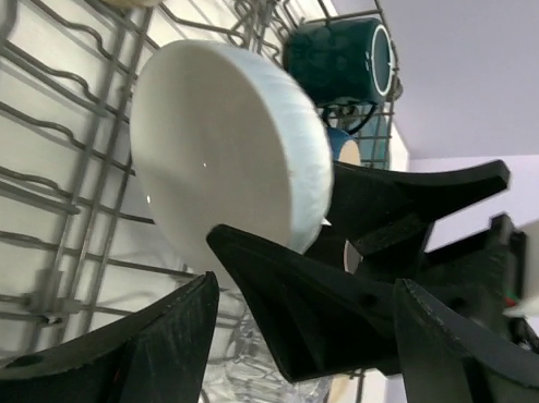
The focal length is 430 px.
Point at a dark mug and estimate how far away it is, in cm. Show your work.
Position in the image: (340, 60)
Opposite edges: (315, 22), (379, 105)
Size in the image = √((379 - 315)² + (105 - 22)²) = 105 px
Physical size ≈ 10.8 cm
Depth = focal length · physical size / size in the image = 430 · 10.8 / 105 = 44.2 cm
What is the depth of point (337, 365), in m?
0.181
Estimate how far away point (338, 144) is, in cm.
40.3
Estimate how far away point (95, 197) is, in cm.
24.7
